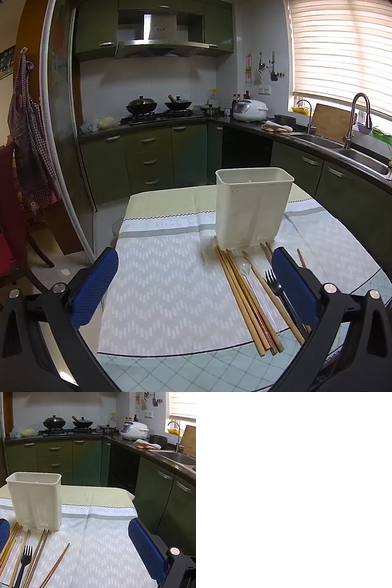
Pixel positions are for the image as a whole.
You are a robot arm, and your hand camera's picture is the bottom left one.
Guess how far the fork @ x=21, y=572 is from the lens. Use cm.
Estimated at 25.5cm.
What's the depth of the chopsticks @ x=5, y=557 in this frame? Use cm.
Approximately 27.7cm.
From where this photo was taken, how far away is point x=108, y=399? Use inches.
About 84.4in from the camera.
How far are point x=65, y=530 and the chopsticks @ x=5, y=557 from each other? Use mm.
It's about 187mm.
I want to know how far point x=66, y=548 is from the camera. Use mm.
The depth is 344mm.
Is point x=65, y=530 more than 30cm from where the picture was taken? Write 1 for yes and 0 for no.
1
